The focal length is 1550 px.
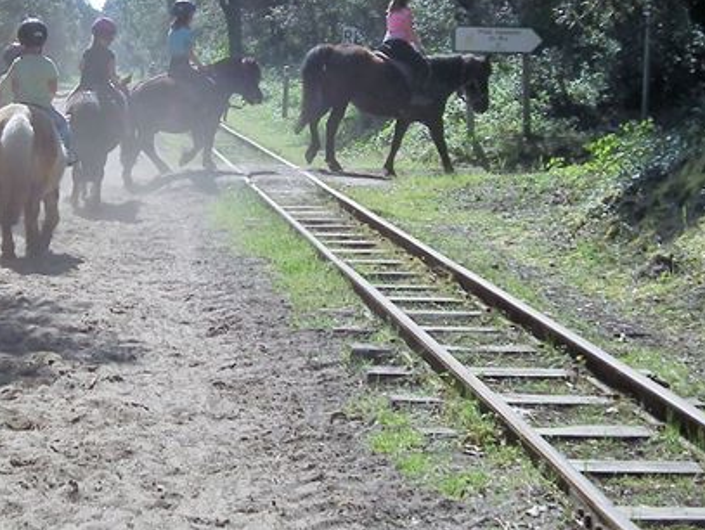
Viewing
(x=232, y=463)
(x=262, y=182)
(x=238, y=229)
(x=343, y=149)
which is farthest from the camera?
(x=343, y=149)

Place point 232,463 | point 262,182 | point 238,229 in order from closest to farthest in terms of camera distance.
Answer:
point 232,463 → point 238,229 → point 262,182

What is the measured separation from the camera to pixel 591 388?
32.8 ft

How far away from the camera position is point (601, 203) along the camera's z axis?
17266mm

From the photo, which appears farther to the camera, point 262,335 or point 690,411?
point 262,335

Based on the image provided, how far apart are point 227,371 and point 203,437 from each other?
182 cm

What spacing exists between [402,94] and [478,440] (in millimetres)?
15954

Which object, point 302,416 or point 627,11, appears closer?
point 302,416

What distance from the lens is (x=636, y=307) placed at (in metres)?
13.4

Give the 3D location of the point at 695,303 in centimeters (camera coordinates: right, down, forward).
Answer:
(276, 30, 1308)

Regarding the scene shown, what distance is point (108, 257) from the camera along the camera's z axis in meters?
16.0

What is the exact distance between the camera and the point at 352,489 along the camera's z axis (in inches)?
305

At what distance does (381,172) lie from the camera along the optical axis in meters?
26.3

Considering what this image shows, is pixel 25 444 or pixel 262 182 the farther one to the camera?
pixel 262 182

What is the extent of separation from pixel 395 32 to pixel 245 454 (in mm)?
16372

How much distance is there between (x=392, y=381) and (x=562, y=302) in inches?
139

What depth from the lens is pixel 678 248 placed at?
1455 centimetres

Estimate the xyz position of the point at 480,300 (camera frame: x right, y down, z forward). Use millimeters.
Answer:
(1051, 288, 13152)

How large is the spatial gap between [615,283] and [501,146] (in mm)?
12729

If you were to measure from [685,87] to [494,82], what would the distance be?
33.3ft

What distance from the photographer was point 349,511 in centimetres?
736

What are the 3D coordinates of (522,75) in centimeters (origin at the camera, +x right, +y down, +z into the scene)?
(290, -327, 2704)

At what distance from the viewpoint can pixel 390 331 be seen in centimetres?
1171
